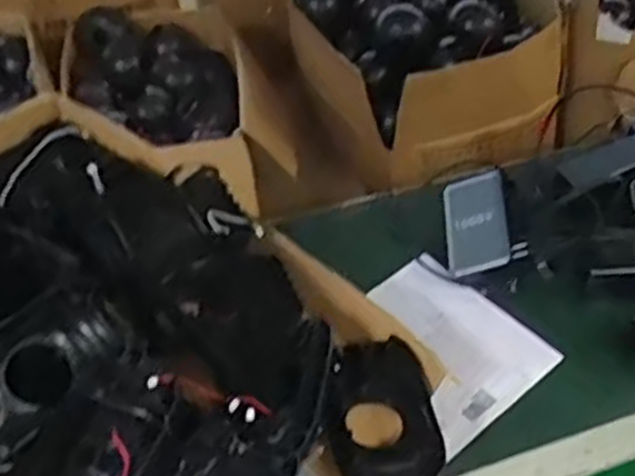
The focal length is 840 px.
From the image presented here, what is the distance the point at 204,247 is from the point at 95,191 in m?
0.136

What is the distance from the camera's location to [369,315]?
0.815 meters

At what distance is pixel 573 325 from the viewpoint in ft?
2.890

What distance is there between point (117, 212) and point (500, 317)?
0.407 m

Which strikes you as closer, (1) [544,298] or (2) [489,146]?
(1) [544,298]

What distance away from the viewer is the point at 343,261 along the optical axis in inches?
39.44

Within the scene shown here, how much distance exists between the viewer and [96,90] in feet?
6.318

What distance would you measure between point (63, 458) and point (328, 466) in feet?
0.669

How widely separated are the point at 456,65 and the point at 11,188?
105.2 cm

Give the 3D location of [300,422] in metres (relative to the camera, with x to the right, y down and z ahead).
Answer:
(-0.013, 0.150, 0.681)

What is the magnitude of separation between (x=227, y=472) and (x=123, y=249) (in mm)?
262

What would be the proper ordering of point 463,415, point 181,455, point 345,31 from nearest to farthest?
point 181,455
point 463,415
point 345,31

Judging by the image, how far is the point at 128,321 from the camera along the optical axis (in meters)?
0.755

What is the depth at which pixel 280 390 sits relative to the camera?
70.5 centimetres

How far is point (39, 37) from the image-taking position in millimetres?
2021

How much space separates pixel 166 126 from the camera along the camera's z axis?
1.850 m

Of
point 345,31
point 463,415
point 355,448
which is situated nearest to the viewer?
point 355,448

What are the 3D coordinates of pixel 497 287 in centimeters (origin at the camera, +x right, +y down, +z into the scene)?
(20.1, 5.5, 91.7)

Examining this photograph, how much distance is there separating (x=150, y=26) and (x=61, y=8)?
0.924ft

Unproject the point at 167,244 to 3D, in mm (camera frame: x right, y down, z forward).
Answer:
(-138, 7, 821)

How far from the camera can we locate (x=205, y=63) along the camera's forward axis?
2002 millimetres

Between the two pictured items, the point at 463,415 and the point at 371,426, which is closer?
the point at 371,426

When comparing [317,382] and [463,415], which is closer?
[317,382]
